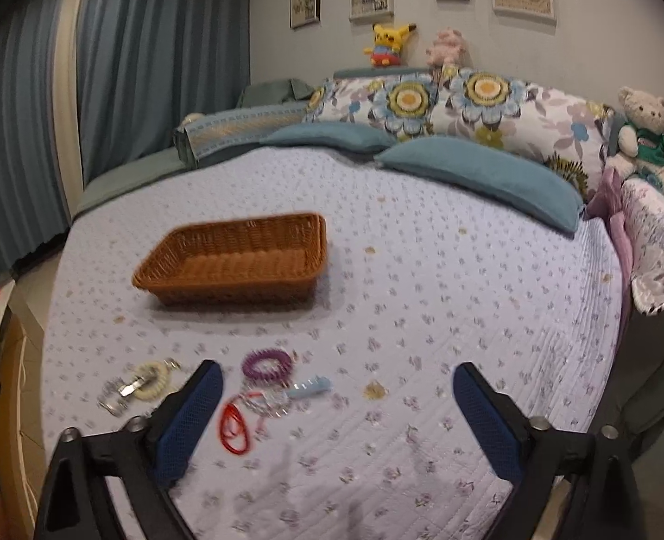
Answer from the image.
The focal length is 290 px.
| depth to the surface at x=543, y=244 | 49.1 centimetres. |
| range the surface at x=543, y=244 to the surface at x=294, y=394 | 57.5 centimetres. |
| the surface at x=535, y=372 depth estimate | 25.5 centimetres. |
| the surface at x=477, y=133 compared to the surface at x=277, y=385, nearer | The surface at x=277, y=385. |
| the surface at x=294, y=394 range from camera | 26.4 centimetres. |
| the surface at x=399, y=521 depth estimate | 14.9 centimetres. |
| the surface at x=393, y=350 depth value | 30.6 centimetres. |
